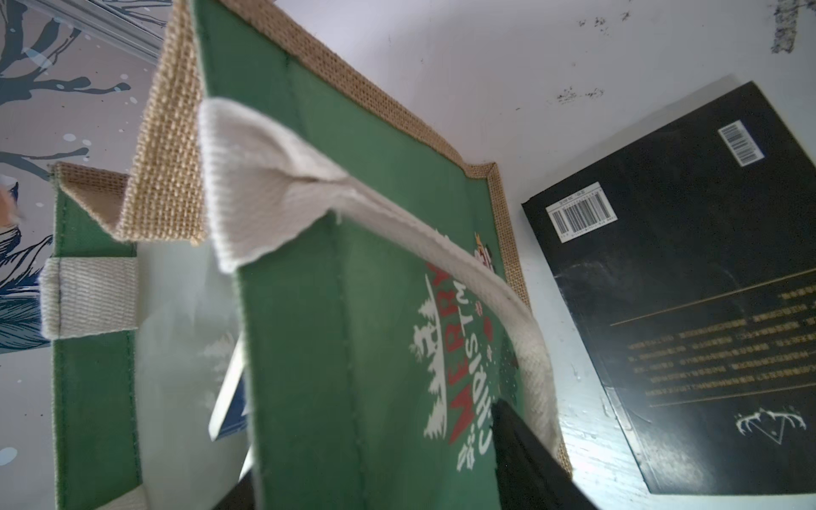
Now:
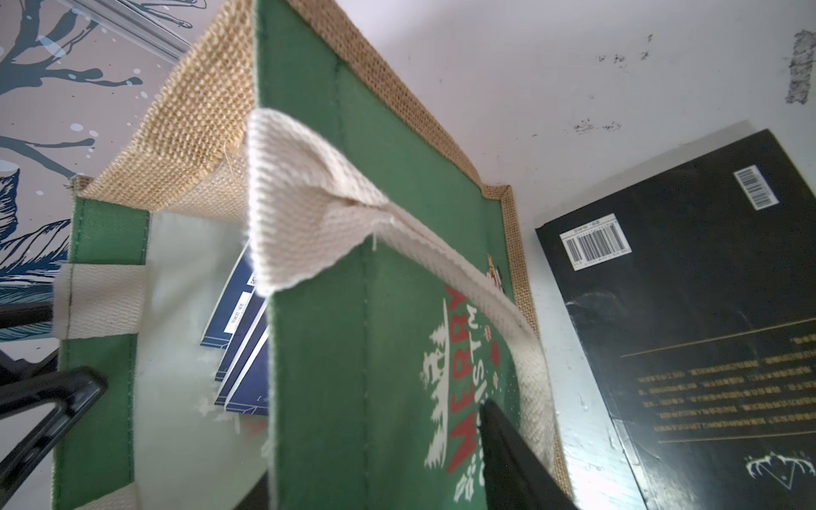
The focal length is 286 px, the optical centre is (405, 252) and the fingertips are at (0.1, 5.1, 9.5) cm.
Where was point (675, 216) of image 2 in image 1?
[659, 179]
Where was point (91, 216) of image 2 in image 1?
[75, 206]
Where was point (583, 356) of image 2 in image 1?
[574, 328]
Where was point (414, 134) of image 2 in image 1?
[380, 120]
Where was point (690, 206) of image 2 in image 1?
[675, 168]
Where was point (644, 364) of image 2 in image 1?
[634, 330]
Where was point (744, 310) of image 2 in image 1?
[731, 270]
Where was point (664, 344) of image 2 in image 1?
[652, 309]
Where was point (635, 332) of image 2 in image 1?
[624, 300]
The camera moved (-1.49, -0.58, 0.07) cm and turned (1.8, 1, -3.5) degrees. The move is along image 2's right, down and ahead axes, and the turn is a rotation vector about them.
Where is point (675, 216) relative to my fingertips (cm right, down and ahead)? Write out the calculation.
Match in image 1: (659, 179)
Lens distortion: small
Corrected for the turn = (659, 179) rotated by (-1.8, -1, 3.5) degrees = (652, 205)
Disparity in x = 652 − 675 = -23 px
Pixels from centre = 652 − 405 = 247 px
Depth = (focal length × move right − pixels from centre × move ahead) / disparity = (286 × (-1.49) − 247 × 0.07) / (-23) = (-426.14 − 17.29) / (-23) = -443.43 / (-23) = 19.3 cm
Right of the camera ≈ 18.3 cm
Down from the camera ≈ -2.3 cm
From the fingertips = (right, down, depth) − fingertips = (18.3, -2.3, 19.3) − (0.1, 5.1, 9.5) = (18.2, -7.4, 9.8) cm
Is that point where the fingertips would close? no
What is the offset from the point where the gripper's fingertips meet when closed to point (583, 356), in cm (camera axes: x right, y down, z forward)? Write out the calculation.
Match in image 1: (574, 328)
Lens distortion: small
Corrected for the turn = (574, 328) rotated by (-1.8, -1, 3.5) degrees = (564, 347)
Disparity in x = 564 − 583 = -19 px
Pixels from centre = 564 − 405 = 159 px
Depth = (focal length × move right − pixels from centre × move ahead) / disparity = (286 × (-1.49) − 159 × 0.07) / (-19) = (-426.14 − 11.13) / (-19) = -437.27 / (-19) = 23.0 cm
Right of the camera ≈ 14.3 cm
Down from the camera ≈ 7.9 cm
From the fingertips = (right, down, depth) − fingertips = (14.3, 7.9, 23.0) − (0.1, 5.1, 9.5) = (14.2, 2.8, 13.5) cm
Is that point where the fingertips would close? no
